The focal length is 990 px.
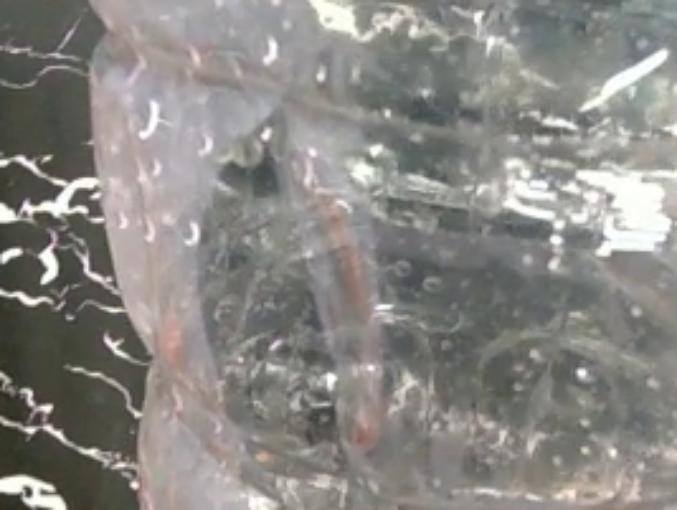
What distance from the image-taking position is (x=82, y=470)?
47.2 centimetres

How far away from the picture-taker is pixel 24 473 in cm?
48.2

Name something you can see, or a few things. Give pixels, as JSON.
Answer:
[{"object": "bottle", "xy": [475, 366]}]

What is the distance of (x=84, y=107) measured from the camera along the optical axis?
0.47 metres

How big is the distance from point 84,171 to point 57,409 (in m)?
0.11

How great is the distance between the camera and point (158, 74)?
8.8cm

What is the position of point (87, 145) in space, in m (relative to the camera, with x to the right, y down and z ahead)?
(-0.112, -0.047, 0.473)

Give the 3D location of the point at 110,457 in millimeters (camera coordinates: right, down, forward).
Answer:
(-106, 95, 468)

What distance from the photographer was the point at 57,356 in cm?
47.7

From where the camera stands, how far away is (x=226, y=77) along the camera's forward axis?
86 mm

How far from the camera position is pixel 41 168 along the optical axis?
0.48m

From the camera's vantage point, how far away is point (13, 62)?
1.593 feet
